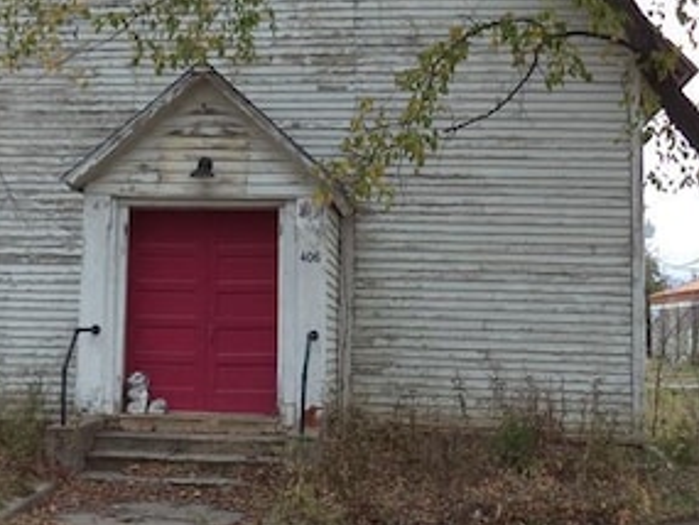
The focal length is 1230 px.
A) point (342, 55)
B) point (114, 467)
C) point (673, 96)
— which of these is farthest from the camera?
point (342, 55)

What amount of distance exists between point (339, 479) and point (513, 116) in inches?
199

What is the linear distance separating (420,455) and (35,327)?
503 centimetres

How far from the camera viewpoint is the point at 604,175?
1350cm

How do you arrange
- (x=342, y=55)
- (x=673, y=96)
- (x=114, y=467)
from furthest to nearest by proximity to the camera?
1. (x=342, y=55)
2. (x=114, y=467)
3. (x=673, y=96)

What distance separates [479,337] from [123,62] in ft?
16.6

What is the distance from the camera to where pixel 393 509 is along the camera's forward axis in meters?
9.55

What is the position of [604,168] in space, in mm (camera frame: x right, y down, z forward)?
(2739, -1029, 13500)

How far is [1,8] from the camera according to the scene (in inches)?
545

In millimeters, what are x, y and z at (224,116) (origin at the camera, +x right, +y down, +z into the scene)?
(-1290, -1505, 12582)

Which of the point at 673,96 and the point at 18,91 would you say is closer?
the point at 673,96

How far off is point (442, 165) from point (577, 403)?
9.55 feet

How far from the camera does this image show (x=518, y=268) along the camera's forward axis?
13527mm

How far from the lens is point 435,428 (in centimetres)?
1246

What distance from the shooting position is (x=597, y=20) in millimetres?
11163

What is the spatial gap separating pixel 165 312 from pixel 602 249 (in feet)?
15.5

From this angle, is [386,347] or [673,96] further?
[386,347]

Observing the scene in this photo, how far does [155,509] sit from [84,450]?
161cm

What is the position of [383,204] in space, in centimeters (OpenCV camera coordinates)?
(37, -64, 1364)

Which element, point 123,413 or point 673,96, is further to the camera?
point 123,413

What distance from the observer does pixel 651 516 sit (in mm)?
9320

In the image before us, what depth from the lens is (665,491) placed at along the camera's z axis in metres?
10.5

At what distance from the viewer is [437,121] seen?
533 inches
